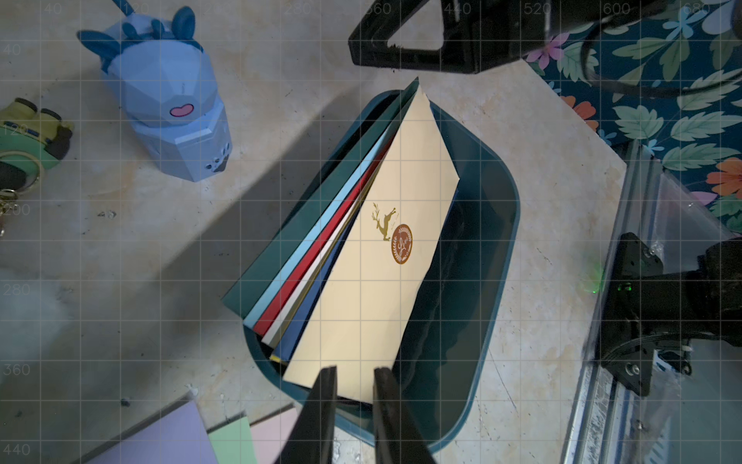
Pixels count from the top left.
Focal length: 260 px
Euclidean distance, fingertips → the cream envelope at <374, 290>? 9 centimetres
